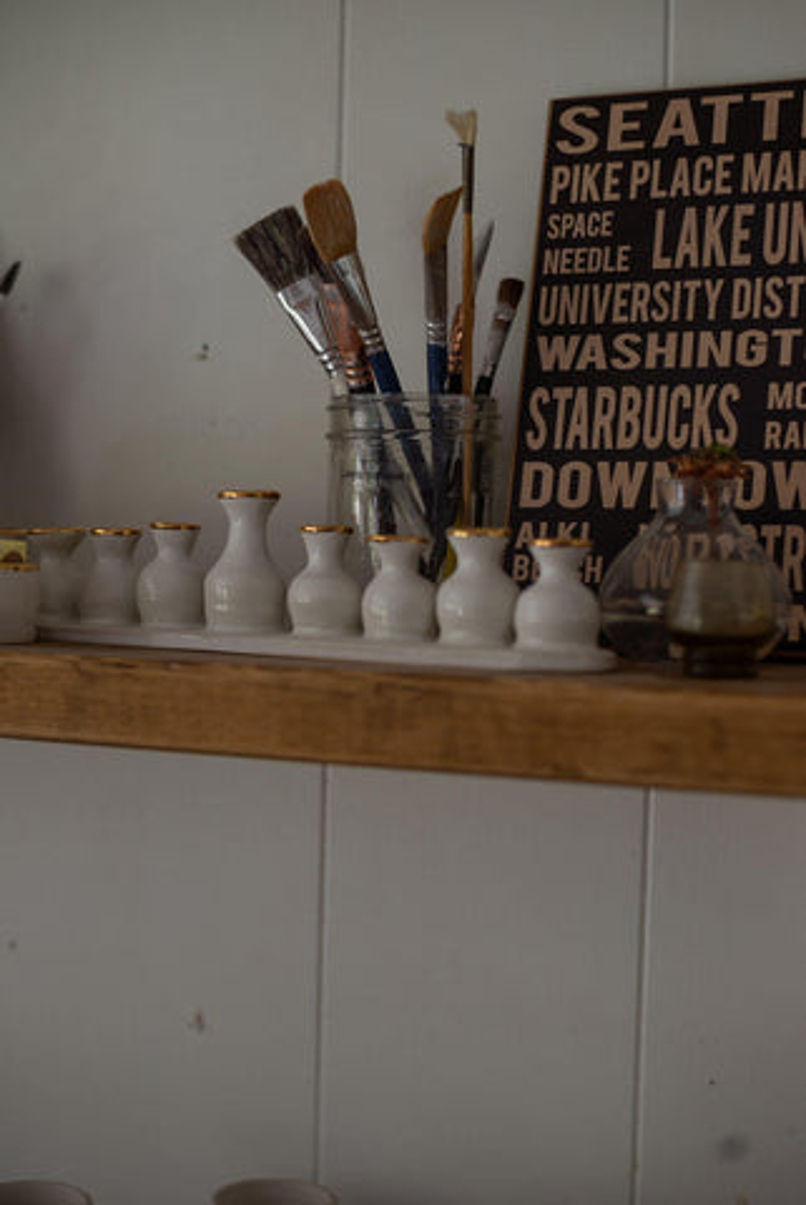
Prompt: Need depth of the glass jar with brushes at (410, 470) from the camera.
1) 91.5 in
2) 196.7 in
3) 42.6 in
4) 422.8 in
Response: 3

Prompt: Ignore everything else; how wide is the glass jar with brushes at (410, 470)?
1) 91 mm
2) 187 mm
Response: 1

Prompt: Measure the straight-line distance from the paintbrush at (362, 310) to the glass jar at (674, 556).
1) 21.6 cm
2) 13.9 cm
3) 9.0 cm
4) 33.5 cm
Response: 1

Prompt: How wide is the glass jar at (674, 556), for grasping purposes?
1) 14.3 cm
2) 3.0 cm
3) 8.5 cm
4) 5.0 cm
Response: 3

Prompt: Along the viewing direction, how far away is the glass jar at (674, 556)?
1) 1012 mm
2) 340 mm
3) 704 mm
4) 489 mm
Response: 1

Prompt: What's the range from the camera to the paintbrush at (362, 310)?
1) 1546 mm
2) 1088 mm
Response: 2

